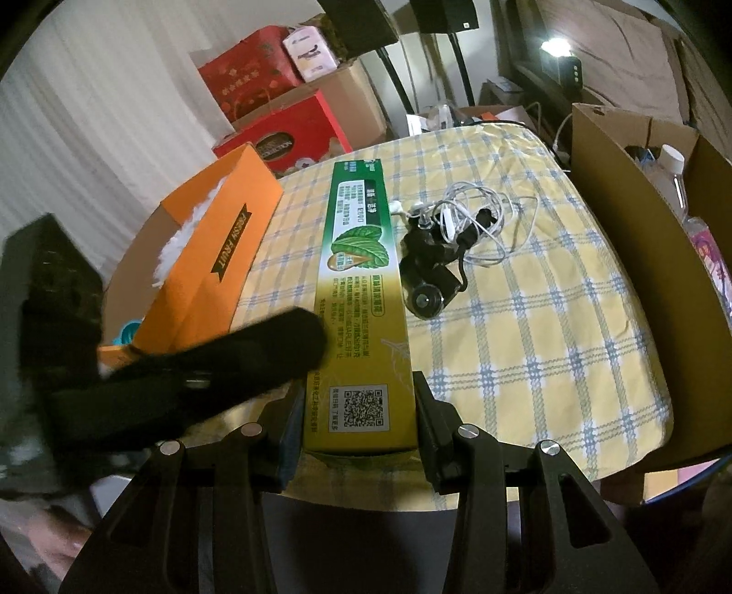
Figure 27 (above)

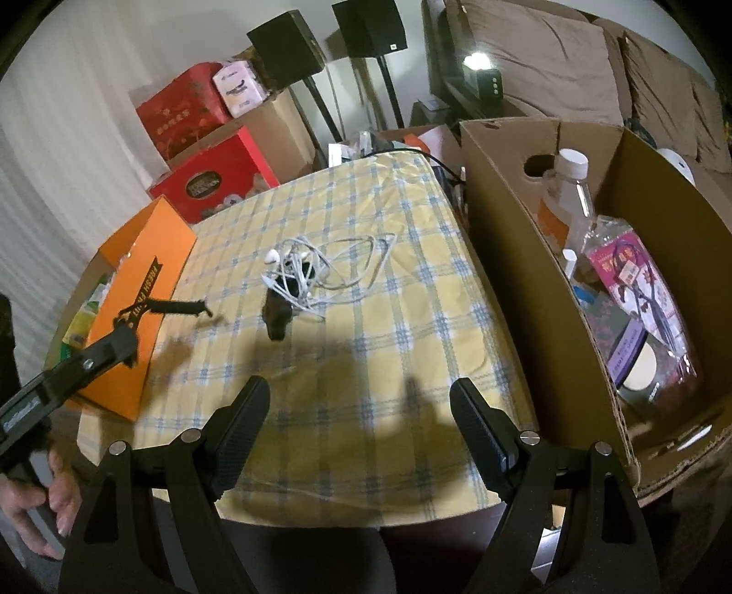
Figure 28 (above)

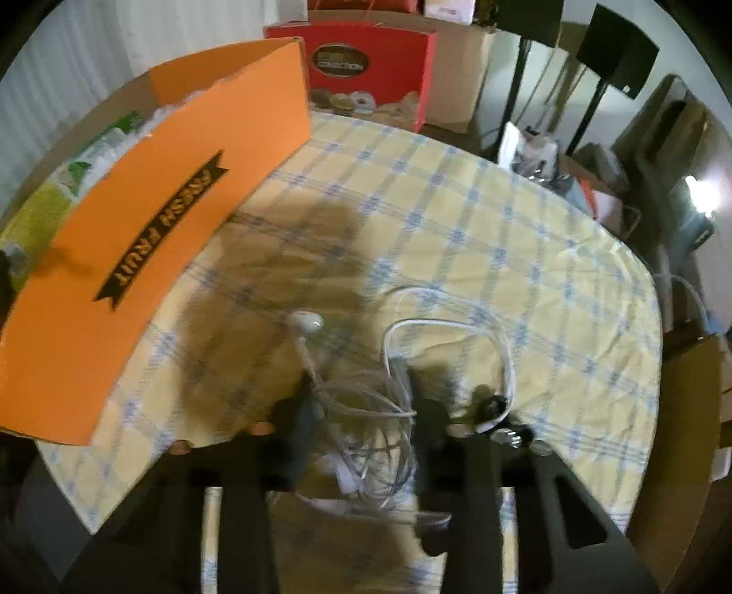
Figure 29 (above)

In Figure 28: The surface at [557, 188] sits 19.3 cm from the camera.
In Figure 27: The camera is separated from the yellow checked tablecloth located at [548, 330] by 14.6 cm.
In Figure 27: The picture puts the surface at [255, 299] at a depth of 26.9 cm.
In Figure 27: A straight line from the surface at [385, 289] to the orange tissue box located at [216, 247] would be 18.7 cm long.
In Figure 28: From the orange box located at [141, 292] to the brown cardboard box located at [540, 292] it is 37.3 cm.
